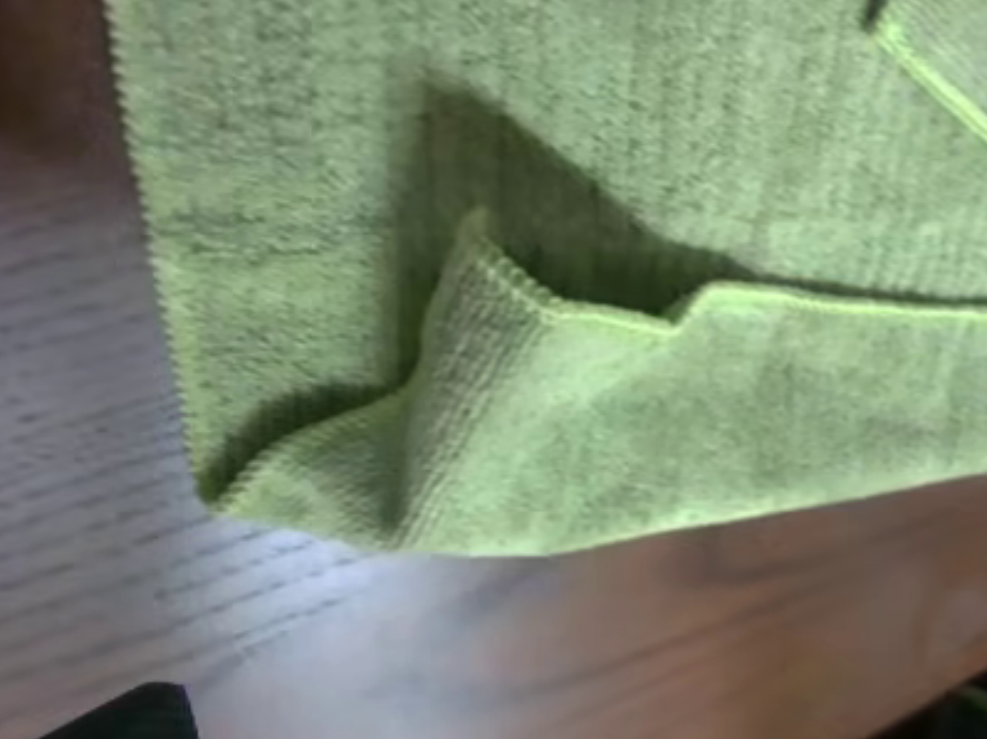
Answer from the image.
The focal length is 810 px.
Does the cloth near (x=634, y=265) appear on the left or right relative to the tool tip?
right
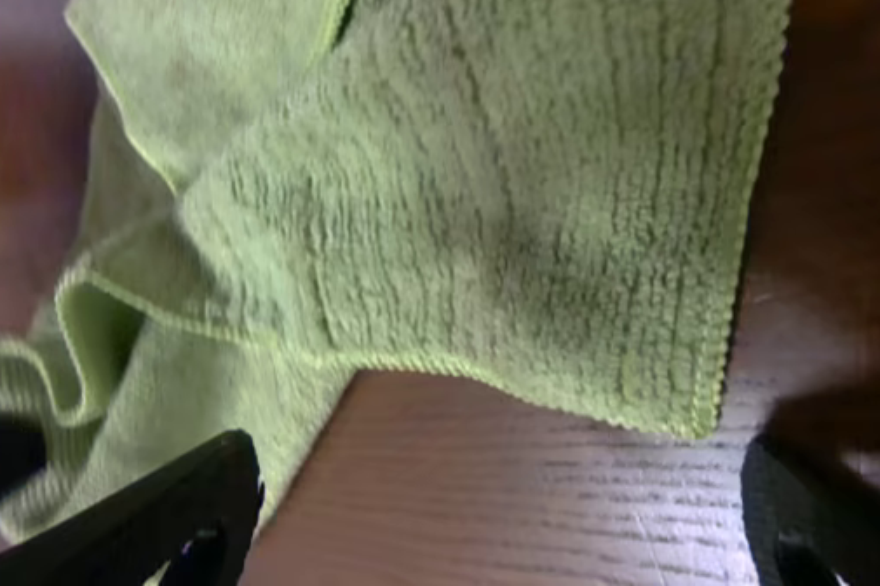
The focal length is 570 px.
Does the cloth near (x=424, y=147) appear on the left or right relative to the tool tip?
left
